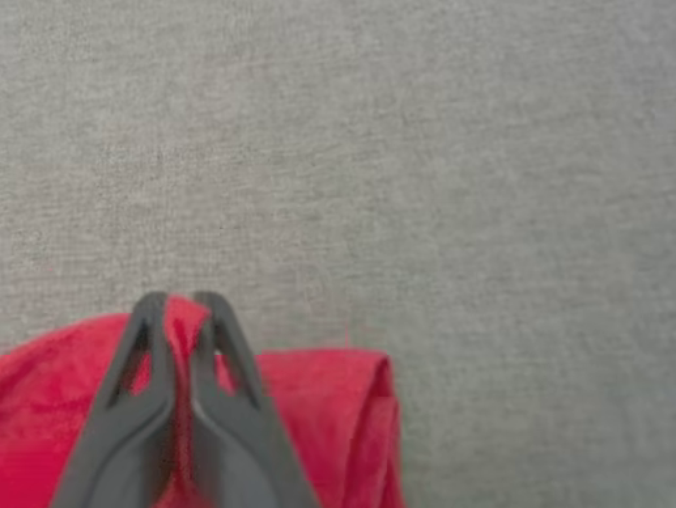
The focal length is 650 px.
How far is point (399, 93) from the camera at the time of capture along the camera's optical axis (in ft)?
0.68

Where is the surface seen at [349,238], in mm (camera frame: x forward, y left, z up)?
(182, -2, 4)

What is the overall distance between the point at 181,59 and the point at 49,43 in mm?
55

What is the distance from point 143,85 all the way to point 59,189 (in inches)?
1.86

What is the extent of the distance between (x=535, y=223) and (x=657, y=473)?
0.07 m

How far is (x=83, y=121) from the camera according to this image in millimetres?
203

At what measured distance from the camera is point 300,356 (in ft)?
0.53

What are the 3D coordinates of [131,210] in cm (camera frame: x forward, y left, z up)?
(18.5, 6.1, 1.4)

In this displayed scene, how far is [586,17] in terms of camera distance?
0.724 ft

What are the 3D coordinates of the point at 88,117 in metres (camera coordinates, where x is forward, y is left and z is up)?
(0.203, 0.083, 0.047)

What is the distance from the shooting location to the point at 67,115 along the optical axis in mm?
204

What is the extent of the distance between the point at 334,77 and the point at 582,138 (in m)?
0.07

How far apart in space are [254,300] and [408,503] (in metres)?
0.06

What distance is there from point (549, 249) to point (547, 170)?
0.02 metres

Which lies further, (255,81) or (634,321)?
(255,81)

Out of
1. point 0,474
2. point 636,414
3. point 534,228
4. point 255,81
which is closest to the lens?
point 0,474

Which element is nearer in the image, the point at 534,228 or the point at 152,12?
the point at 534,228

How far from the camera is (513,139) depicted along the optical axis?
198 millimetres

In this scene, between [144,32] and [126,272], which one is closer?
[126,272]

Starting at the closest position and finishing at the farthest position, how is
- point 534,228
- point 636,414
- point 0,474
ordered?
point 0,474 → point 636,414 → point 534,228

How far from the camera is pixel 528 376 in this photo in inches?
6.56

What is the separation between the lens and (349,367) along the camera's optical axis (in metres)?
0.16

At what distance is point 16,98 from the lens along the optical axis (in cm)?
20.9
